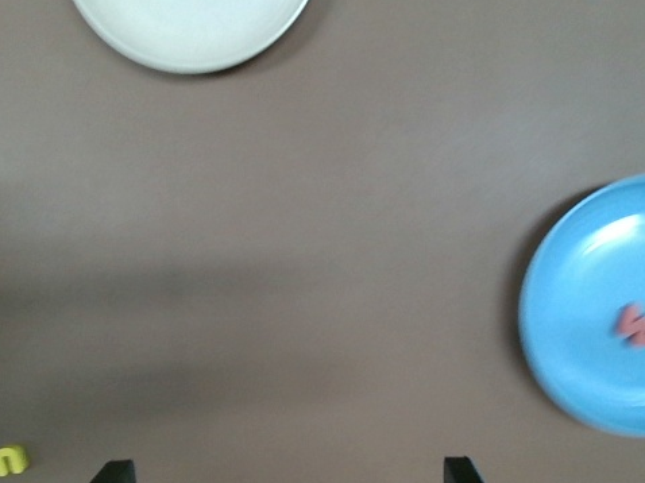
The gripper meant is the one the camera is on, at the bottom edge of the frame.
**Question:** Would the gripper have to move left or right to meet the blue plate @ (638, 293)?
[A] left
[B] right
**Answer:** B

**Question:** How far ahead along the tool axis is the cream-white plate @ (182, 11) from the TCP?
[A] 23 in
[B] 10 in
[C] 16 in
**Answer:** B

**Question:** What's the depth to the blue plate @ (638, 293)?
[A] 9 in
[B] 29 in
[C] 16 in
[D] 5 in
**Answer:** C

